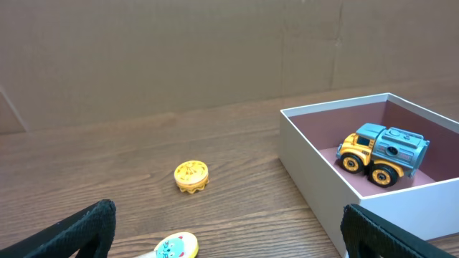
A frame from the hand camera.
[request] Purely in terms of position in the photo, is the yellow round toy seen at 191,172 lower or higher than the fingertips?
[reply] Higher.
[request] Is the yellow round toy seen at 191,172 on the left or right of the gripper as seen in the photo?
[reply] Left.
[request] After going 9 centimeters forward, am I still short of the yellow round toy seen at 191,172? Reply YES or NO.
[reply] YES.
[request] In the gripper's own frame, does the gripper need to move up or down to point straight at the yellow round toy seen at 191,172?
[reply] Down.
